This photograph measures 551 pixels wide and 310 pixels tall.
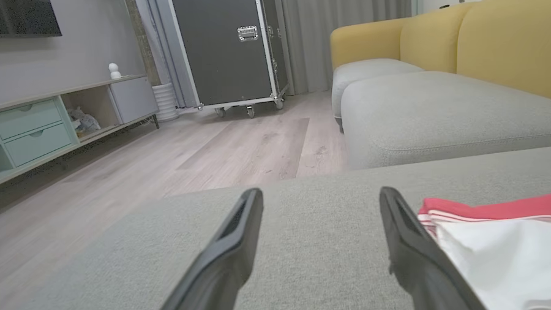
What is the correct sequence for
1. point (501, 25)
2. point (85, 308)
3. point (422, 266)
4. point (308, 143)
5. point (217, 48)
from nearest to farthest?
point (422, 266), point (85, 308), point (501, 25), point (308, 143), point (217, 48)

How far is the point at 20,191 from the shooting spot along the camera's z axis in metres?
1.917

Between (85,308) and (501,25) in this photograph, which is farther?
(501,25)

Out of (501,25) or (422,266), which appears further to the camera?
(501,25)

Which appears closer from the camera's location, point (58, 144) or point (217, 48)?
point (58, 144)

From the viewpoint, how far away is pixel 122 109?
2.564 m

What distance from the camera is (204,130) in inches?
103.60

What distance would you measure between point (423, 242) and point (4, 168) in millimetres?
2186

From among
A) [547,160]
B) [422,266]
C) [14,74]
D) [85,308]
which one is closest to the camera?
[422,266]

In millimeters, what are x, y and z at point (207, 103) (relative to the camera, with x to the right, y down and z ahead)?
(-590, -452, 2800)

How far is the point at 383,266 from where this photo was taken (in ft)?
0.779

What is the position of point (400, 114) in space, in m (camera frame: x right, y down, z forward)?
(0.326, -0.107, 0.755)

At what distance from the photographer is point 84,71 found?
8.857 feet

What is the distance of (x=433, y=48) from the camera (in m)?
1.735

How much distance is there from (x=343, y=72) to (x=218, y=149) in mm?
1010

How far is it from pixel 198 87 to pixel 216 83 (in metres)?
0.163

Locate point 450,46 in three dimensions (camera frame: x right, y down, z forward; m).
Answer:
(0.940, -0.588, 1.516)

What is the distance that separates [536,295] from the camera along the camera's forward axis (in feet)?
0.538

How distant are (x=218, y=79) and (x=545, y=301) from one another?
272.8 cm

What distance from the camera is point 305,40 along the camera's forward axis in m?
3.537

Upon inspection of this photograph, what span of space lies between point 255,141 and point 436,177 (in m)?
1.731

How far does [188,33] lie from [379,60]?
5.174 feet

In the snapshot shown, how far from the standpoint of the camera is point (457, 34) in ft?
4.808
